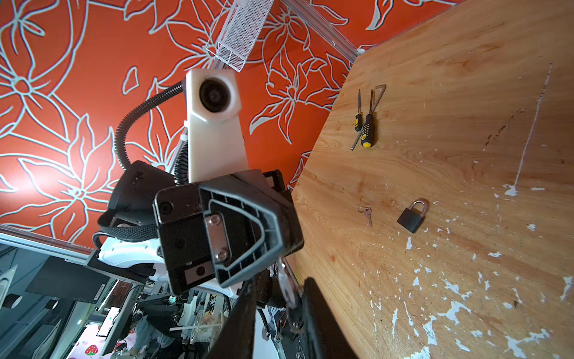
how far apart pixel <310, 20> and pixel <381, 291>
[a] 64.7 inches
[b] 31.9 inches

b

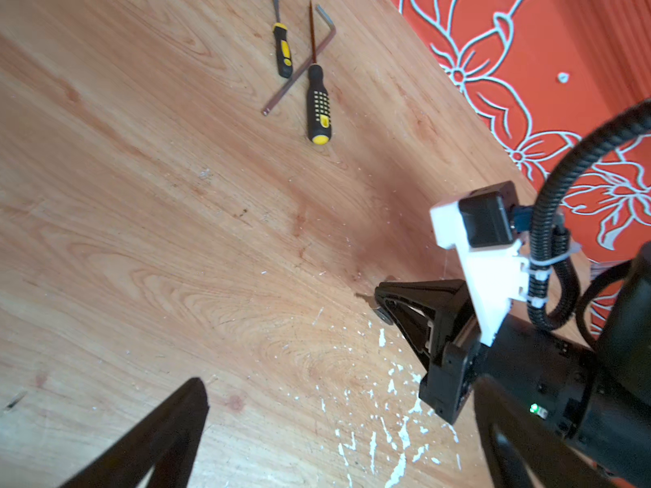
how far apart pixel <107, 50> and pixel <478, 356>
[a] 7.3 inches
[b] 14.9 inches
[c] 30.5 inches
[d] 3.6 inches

b

